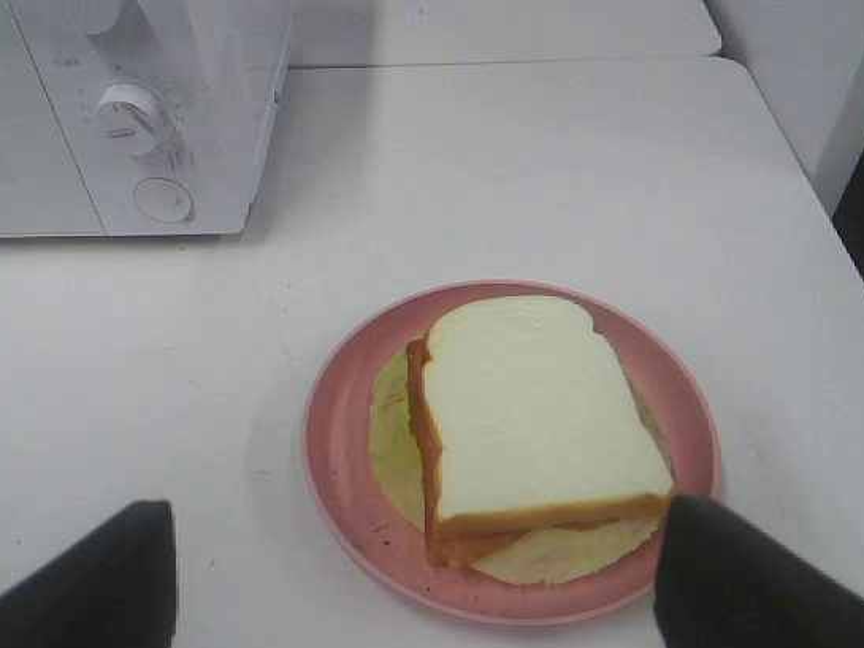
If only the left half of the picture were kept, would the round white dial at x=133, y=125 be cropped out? no
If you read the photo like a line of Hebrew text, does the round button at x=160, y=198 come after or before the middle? after
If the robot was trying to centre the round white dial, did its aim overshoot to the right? yes
